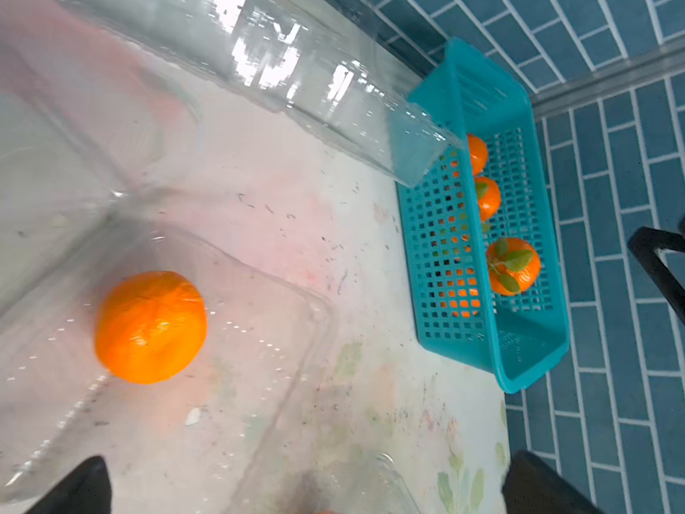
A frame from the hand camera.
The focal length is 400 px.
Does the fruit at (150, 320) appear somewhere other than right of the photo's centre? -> yes
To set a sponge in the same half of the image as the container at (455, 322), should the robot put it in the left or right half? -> right
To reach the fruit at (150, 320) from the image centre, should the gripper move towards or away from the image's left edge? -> towards
